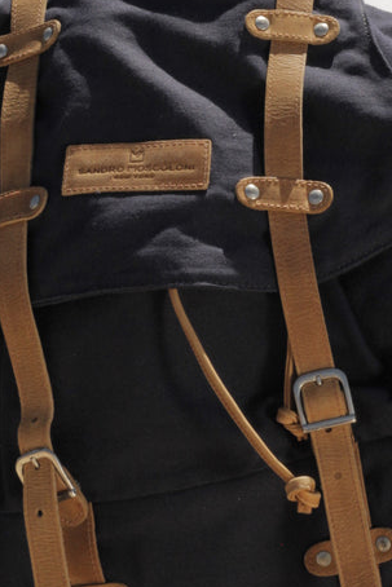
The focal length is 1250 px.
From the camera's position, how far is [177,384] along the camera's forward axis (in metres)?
1.06

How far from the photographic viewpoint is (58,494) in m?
1.07

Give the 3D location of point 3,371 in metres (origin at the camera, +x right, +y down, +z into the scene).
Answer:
(-0.17, 0.07, 1.08)

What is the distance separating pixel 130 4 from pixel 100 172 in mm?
166

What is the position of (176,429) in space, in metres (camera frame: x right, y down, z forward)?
(-0.02, 0.12, 1.06)

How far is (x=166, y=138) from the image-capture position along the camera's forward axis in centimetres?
106

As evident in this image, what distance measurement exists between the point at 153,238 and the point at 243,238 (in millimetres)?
78

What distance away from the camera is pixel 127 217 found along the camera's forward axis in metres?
1.04

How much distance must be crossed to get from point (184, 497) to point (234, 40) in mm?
401

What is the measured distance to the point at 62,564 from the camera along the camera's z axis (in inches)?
41.5

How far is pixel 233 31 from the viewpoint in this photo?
110cm

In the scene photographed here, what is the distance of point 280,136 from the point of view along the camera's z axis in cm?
107

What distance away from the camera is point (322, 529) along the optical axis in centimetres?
109

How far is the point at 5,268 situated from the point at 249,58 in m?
0.28

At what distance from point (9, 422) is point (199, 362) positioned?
17 centimetres

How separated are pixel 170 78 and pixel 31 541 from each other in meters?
0.41

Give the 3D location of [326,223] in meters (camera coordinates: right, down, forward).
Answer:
(0.11, -0.06, 1.07)

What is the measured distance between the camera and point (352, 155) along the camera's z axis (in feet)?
3.56
